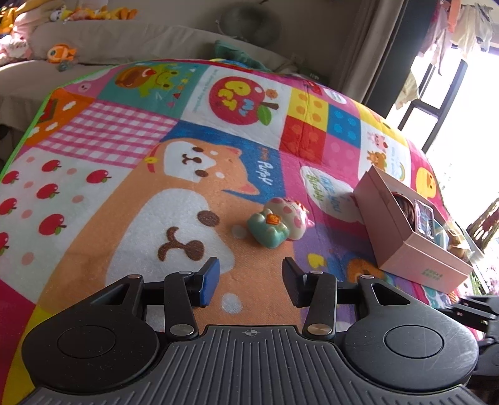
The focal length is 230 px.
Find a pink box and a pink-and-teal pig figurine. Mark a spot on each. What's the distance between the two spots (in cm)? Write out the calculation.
Pink box: pixel (404, 253), depth ~ 24.0 cm
Pink-and-teal pig figurine: pixel (283, 220), depth ~ 22.1 cm
Gap across the image ~ 16.7 cm
Depth gap = 24.0 - 22.1 = 1.9 cm
Straight-line distance = sqrt(gap across the image**2 + depth gap**2) = sqrt(16.7**2 + 1.9**2) = 16.8 cm
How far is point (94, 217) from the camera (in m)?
0.178
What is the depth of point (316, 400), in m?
0.036
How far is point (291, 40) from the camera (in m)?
1.036
